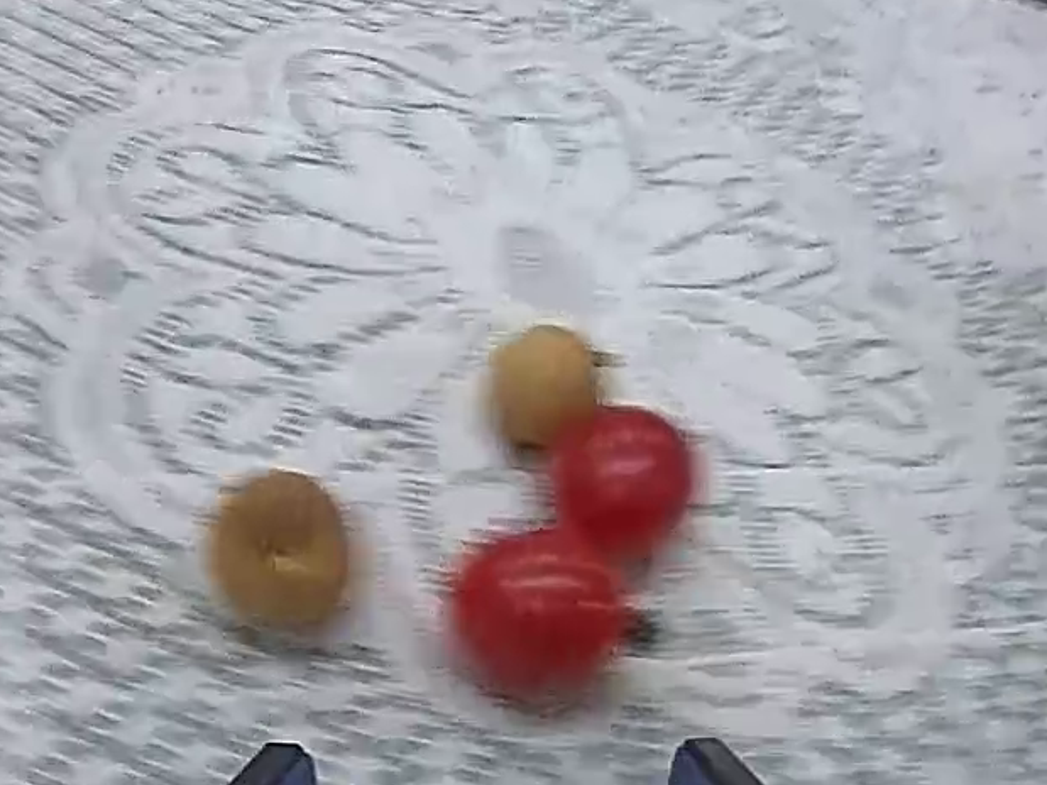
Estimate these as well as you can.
(1) Which way would a fan aimed from the red round fruit near (621, 466) at the brown round fruit near (274, 550) push the air, left or right as seen by the camera?
A: left
B: right
Solution: A
(2) If every pixel's x is replaced by image width minus x, does the red round fruit near (621, 466) then sit to the left or right of the brown round fruit near (274, 550)?
A: left
B: right
Solution: A
